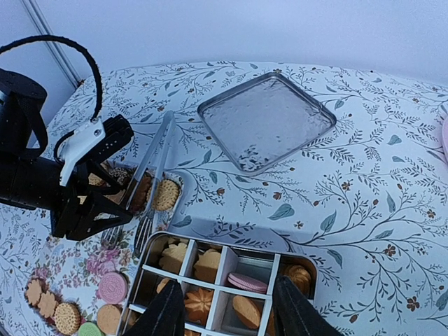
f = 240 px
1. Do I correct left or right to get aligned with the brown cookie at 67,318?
left
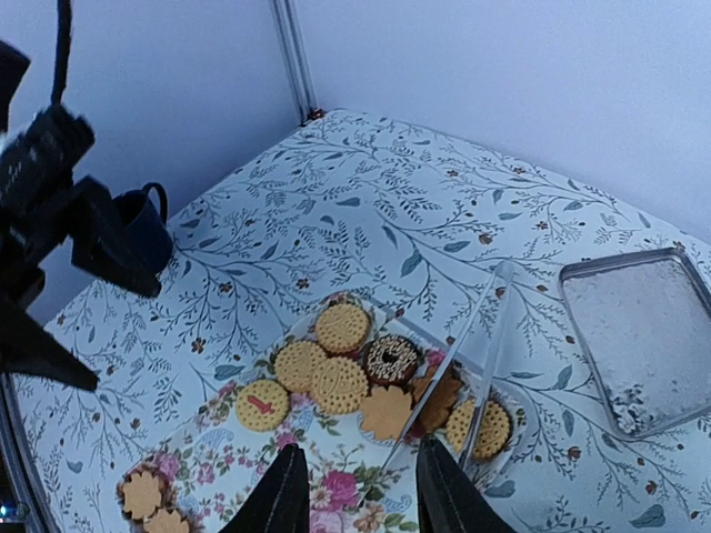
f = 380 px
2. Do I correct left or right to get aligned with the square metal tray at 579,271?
right
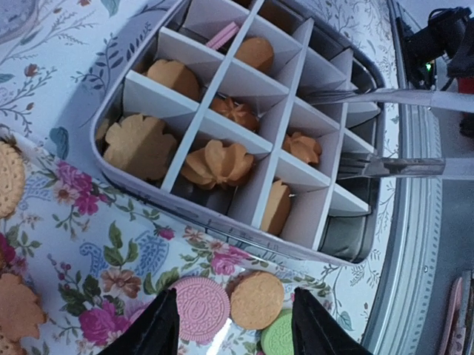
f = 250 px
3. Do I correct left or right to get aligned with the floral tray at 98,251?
left
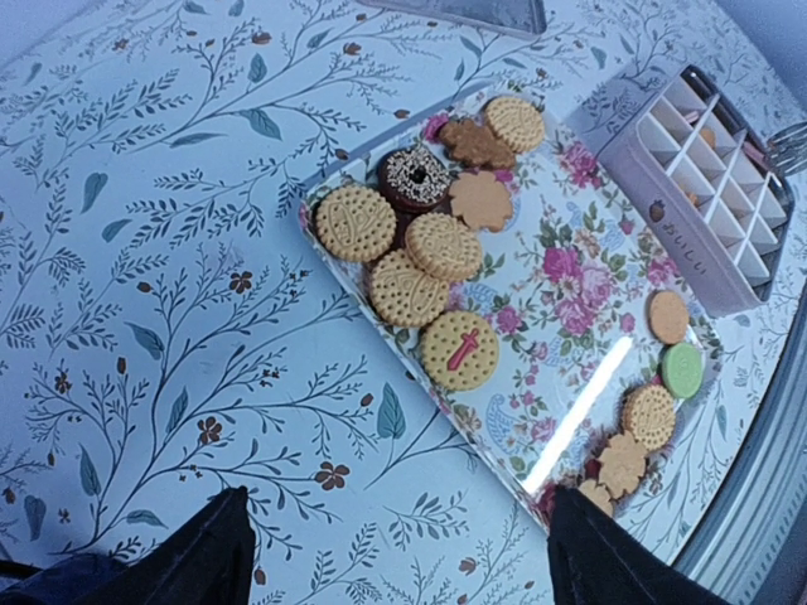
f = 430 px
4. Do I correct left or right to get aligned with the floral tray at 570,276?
right
